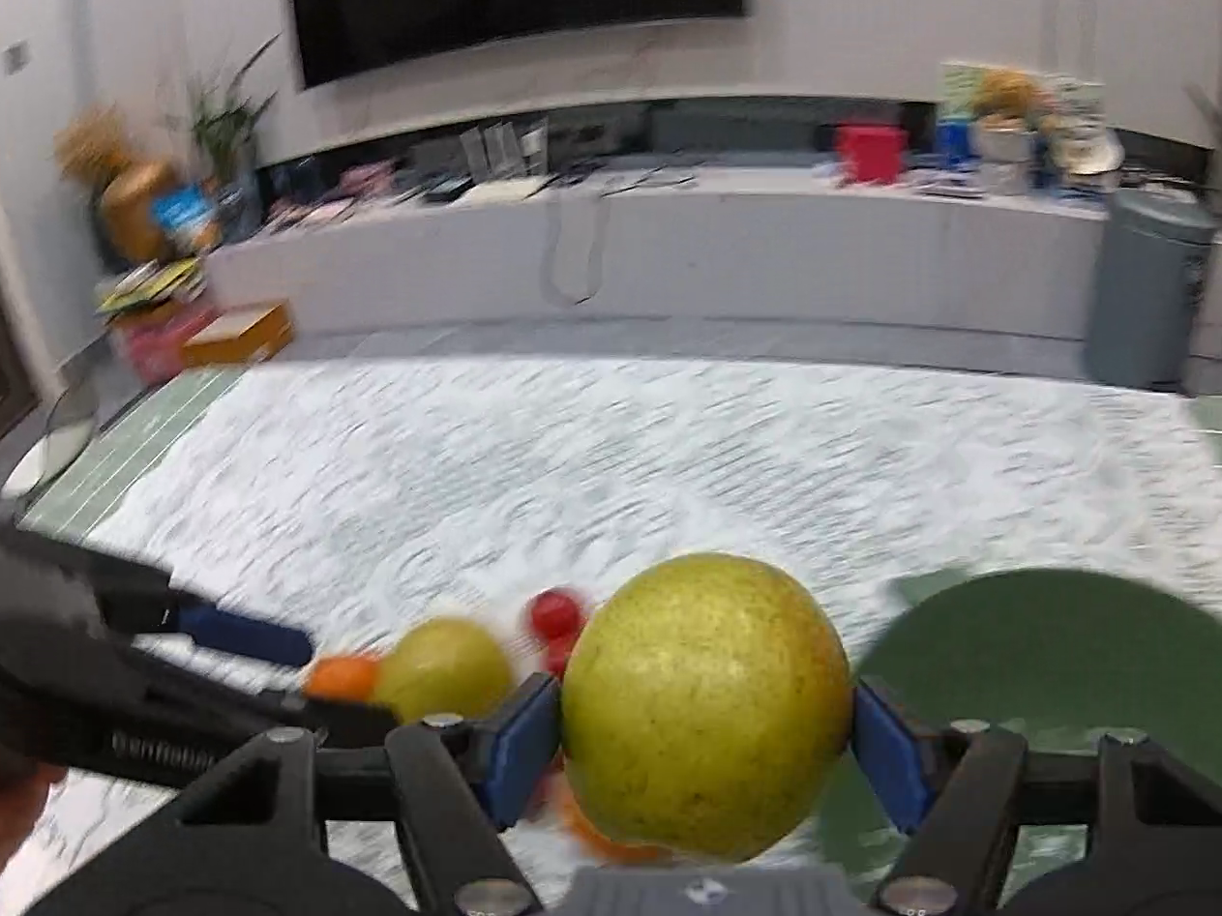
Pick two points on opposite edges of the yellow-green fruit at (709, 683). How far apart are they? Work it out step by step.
Actual size ≈ 5.6 cm
Opposite edges: (679, 854), (733, 555)
Apparent size = √((733 - 679)² + (854 - 555)²) = 304 px
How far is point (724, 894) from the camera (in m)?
0.056
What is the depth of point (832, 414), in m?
0.511
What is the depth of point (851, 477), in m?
0.453
